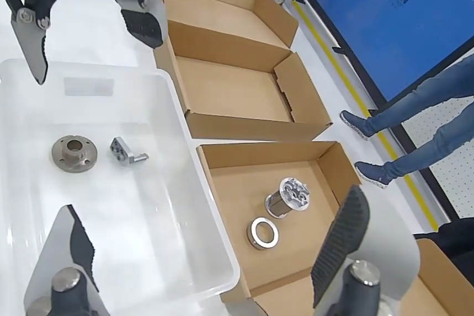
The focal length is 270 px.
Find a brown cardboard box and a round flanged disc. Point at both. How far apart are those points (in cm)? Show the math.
Brown cardboard box: at (241, 83), depth ~ 57.5 cm
Round flanged disc: at (74, 154), depth ~ 33.8 cm
Gap across the image ~ 29.0 cm
Depth gap = 57.5 - 33.8 = 23.7 cm
Straight-line distance = sqrt(gap across the image**2 + depth gap**2) = sqrt(29.0**2 + 23.7**2) = 37.5 cm
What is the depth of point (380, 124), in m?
1.734
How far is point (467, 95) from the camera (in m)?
1.327
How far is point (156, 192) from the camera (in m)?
0.376
